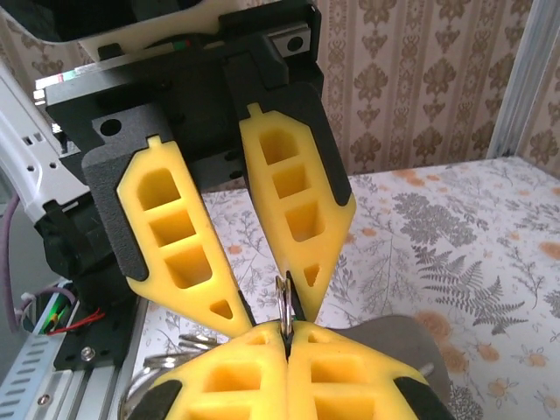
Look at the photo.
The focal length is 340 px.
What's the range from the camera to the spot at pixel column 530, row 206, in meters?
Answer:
0.552 m
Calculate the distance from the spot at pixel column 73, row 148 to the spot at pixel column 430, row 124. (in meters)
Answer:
0.741 m
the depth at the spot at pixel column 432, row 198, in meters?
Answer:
0.589 m
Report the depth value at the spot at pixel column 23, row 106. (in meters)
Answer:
0.329 m
